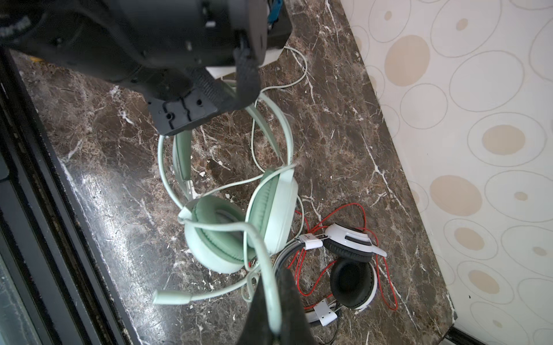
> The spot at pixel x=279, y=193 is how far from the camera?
Looks like 8.9 in.
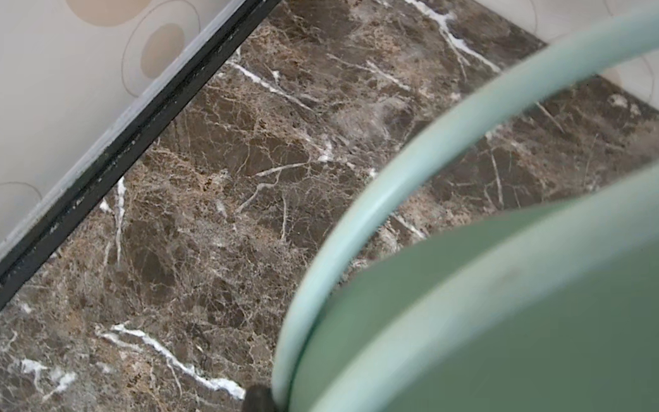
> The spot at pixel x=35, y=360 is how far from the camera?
Looks like 12.2 in.
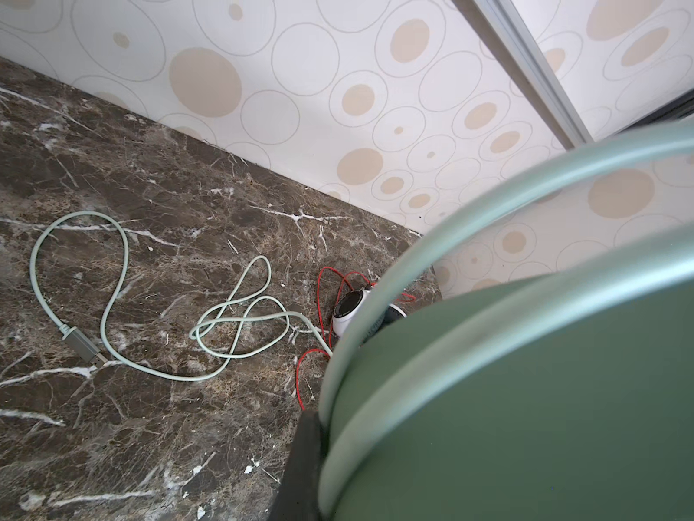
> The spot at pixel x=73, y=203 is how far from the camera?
Looks like 13.3 in.
